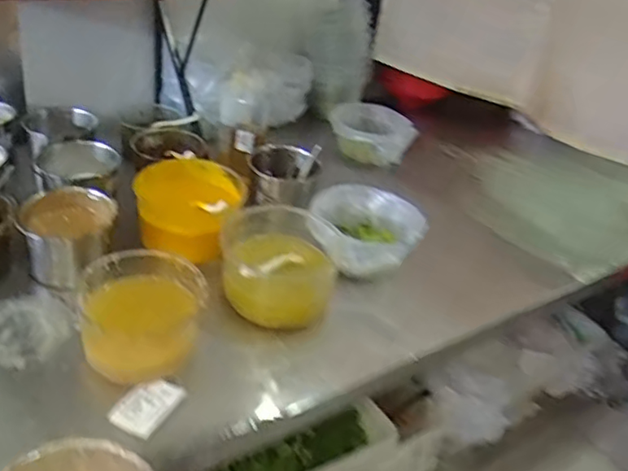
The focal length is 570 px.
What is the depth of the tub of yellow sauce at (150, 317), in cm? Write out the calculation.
Edges: (141, 248), (141, 383)
Actual size ≈ 16.9 cm
Apparent size = 383 - 248 = 135 px
Distance from the camera = focal length * actual size / apparent size = 570 * 16.9 / 135 = 71.4 cm
